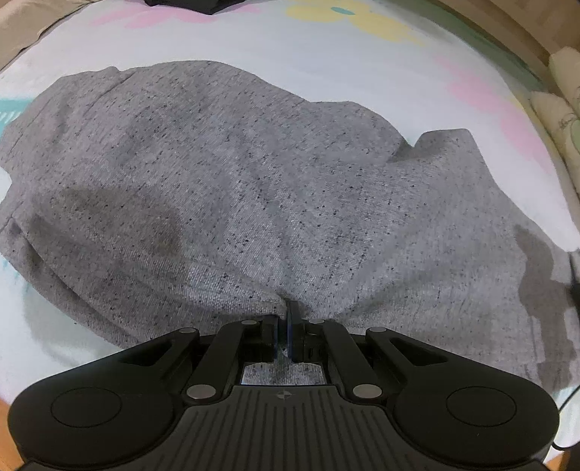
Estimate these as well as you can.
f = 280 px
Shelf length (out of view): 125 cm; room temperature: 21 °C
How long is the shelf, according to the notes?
125 cm
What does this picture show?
A black gripper is at a piece of grey fabric that lies loosely folded on a pale surface with pastel patches.
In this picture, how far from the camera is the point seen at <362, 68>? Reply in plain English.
The camera is 312 millimetres from the point seen at <362, 68>.
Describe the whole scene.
A large piece of grey cloth is spread in loose folds across a white surface with pink, yellow and blue-green patches. A black two-fingered gripper reaches in from the bottom, with its fingertips at the cloth. Parts of a dark object and some beige material show near the top and right edges.
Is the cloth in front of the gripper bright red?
No, the cloth is grey.
